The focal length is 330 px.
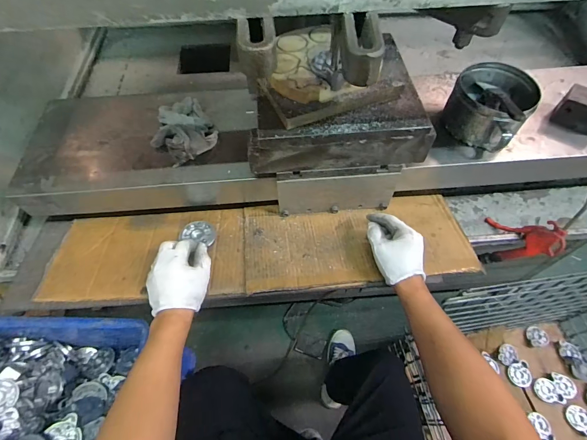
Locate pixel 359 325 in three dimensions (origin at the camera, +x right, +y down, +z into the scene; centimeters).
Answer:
(25.8, 41.2, 127.2)

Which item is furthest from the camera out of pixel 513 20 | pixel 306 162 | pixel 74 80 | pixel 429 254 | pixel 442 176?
pixel 513 20

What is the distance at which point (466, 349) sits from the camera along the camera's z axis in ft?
1.36

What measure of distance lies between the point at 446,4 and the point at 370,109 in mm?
213

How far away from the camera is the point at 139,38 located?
1025 mm

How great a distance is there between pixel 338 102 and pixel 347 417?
61.2 cm

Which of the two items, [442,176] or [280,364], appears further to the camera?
[280,364]

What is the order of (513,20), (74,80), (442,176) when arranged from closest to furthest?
(442,176)
(74,80)
(513,20)

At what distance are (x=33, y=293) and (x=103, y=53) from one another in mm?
755

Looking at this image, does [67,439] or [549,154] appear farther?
[549,154]

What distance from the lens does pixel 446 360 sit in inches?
16.59

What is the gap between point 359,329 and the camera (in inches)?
49.65

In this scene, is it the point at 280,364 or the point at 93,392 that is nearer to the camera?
the point at 93,392

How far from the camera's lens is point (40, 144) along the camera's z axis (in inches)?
23.61

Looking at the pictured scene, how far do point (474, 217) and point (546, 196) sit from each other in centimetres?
17.5

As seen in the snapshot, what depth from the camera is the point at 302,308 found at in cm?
130.5

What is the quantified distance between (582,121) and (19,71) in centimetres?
114.3

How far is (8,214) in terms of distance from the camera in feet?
2.07

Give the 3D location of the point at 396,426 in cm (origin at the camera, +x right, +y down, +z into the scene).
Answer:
(19.6, 39.0, 61.5)

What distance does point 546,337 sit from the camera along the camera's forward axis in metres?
1.15

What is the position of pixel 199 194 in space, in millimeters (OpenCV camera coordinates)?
(-188, -50, 648)

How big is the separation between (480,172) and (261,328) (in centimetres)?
93.2

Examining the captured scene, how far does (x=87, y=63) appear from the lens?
0.91 meters
